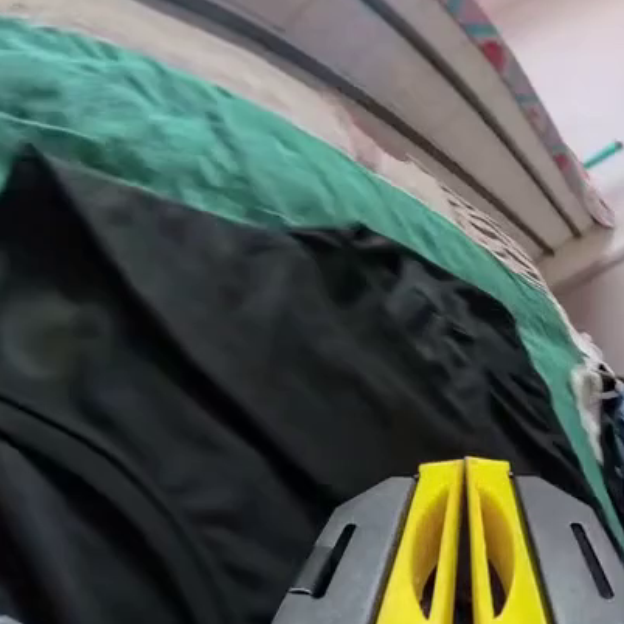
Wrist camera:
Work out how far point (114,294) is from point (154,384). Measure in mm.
I'd say 68 mm.
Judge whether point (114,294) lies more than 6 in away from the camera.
Yes
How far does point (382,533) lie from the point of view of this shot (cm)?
8.5 cm, roughly.
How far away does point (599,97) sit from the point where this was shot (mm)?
2834 mm or so.
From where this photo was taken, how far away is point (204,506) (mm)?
242 mm.
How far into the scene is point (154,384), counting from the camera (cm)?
That's 27.9 cm.
